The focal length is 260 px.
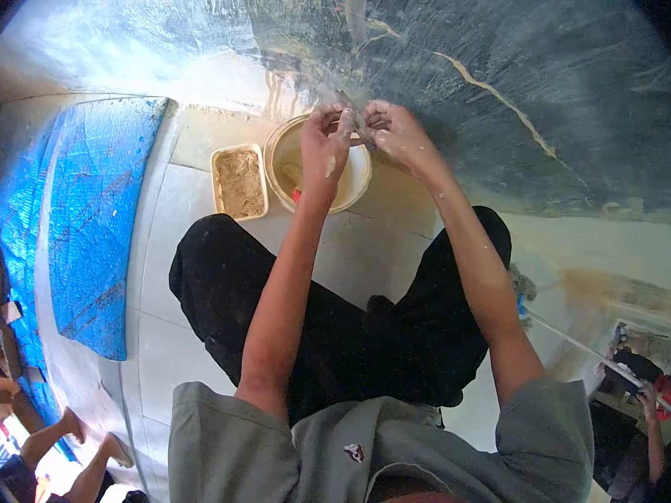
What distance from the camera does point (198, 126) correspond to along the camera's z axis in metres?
0.532

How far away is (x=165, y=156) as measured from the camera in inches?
20.41

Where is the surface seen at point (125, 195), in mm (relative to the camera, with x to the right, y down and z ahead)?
(-530, -146, 480)

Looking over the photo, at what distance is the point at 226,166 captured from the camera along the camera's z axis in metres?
0.537

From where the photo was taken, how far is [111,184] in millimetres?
464

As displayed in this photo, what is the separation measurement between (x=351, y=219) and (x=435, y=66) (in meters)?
0.461

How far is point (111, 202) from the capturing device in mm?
469

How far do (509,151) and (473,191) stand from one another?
0.196 m

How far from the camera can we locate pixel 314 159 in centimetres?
28.9

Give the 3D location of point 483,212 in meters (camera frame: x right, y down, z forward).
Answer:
(0.243, -0.064, 0.372)

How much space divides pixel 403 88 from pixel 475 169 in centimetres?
25.6

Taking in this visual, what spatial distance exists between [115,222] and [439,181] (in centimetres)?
71.2

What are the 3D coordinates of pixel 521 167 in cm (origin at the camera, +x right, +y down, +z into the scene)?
(35.8, -16.2, 38.3)

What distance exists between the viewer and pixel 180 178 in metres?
0.535

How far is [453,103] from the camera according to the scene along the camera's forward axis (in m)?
0.305

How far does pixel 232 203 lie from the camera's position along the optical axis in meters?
0.550
